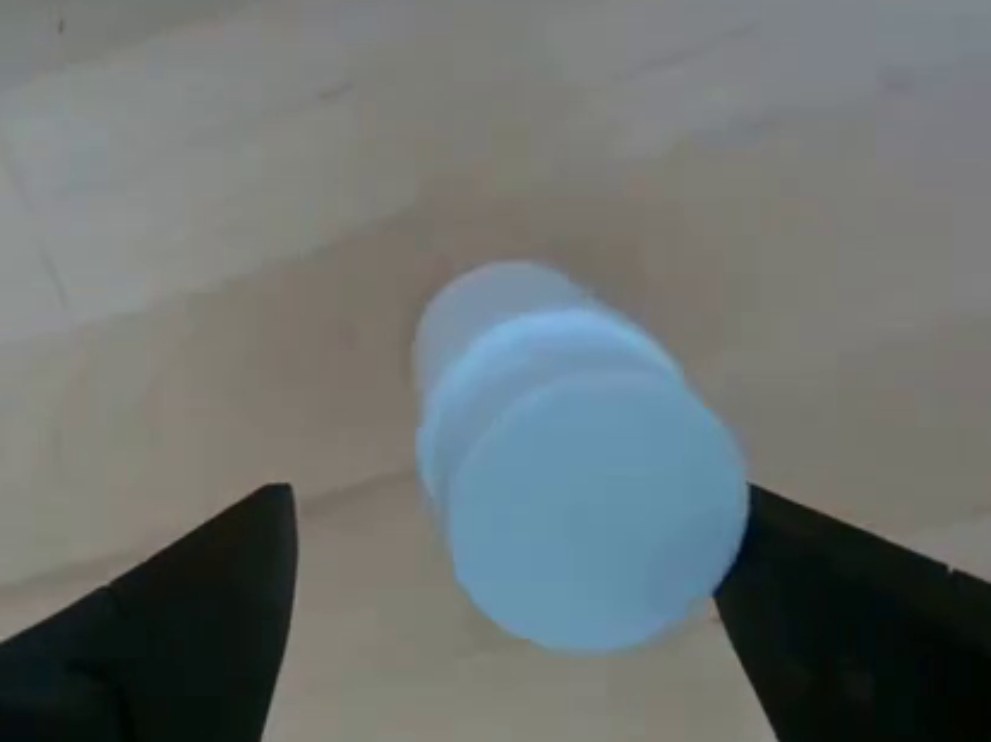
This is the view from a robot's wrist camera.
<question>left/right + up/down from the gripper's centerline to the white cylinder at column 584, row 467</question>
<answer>0.007 meters to the right, 0.018 meters up</answer>
